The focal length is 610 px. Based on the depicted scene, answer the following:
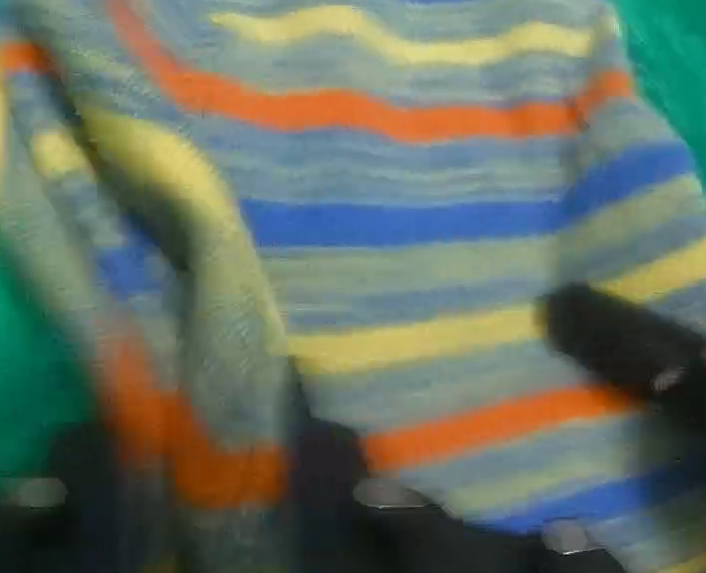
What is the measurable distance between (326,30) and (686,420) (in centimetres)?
13.4

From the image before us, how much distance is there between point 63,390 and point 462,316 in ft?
0.274

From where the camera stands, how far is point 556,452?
0.435 feet

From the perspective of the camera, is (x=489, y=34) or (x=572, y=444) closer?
(x=572, y=444)

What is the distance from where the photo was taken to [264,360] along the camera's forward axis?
10.2 cm

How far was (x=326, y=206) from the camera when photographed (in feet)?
0.415

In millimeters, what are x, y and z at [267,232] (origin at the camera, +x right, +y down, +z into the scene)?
(-17, -11, 119)

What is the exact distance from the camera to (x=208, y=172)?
0.110 meters

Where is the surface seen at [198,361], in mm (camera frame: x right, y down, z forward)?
(-25, 13, 99)

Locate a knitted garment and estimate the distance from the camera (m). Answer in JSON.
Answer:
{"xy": [407, 158], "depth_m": 0.141}

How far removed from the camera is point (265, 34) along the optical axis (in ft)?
0.456

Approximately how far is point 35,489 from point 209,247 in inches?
1.98

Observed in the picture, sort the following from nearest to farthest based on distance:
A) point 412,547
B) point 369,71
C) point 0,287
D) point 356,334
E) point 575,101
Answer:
1. point 412,547
2. point 0,287
3. point 356,334
4. point 369,71
5. point 575,101

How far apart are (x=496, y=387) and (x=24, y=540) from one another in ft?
0.322

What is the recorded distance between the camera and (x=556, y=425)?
0.135 meters

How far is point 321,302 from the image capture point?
12.1cm

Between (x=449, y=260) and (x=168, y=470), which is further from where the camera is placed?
(x=449, y=260)

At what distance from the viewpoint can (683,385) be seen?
0.132 metres
